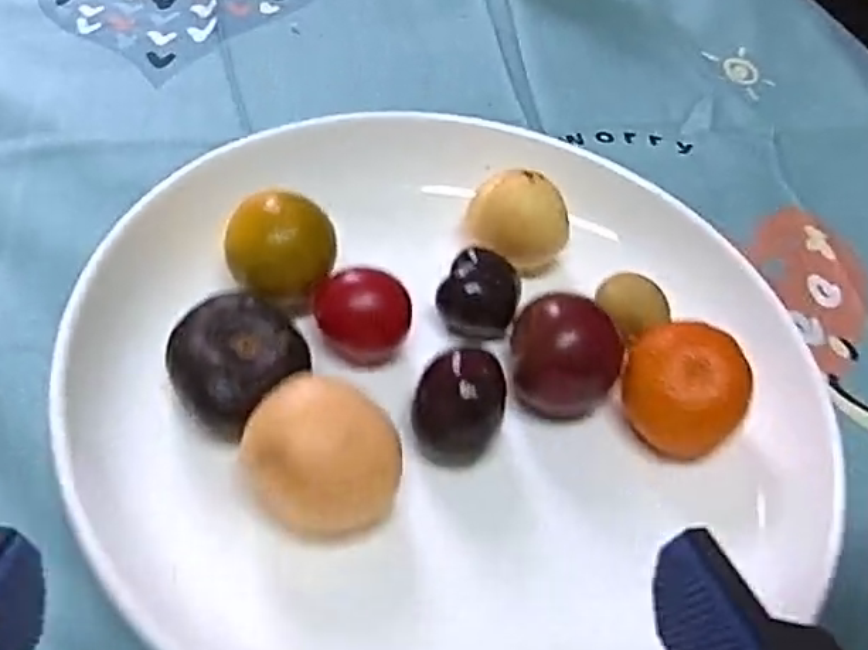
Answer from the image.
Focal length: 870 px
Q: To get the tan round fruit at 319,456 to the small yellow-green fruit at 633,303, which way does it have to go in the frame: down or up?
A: Up
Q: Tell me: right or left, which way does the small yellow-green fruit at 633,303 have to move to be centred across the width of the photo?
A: Left
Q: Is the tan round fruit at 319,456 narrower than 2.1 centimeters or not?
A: Nope
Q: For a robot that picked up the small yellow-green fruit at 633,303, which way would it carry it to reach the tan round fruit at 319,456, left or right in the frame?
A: Left
